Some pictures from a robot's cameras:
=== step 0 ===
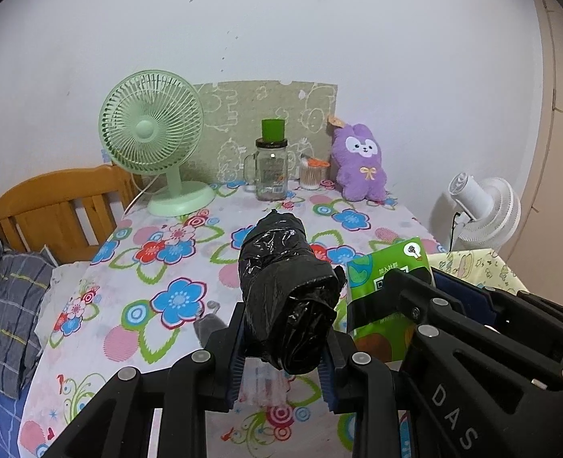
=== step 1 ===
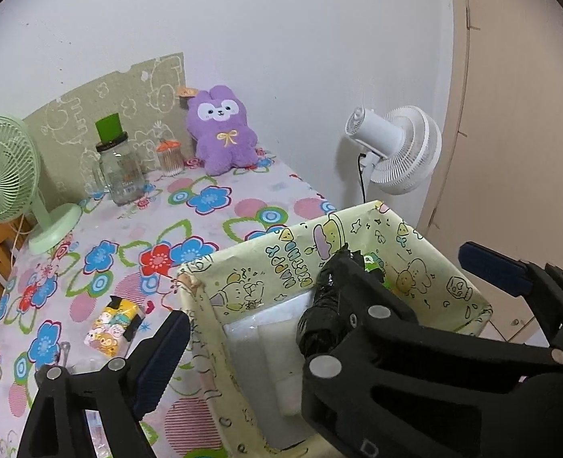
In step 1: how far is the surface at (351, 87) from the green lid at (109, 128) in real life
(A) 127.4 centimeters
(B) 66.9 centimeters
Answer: (B) 66.9 centimeters
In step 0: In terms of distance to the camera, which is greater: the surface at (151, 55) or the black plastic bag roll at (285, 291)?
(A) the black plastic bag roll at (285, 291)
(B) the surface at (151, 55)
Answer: (B) the surface at (151, 55)
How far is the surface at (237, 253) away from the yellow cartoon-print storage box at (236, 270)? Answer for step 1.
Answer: 1.5 centimeters.
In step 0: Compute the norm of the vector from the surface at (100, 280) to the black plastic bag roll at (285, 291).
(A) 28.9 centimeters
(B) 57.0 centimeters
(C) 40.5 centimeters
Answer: (C) 40.5 centimeters
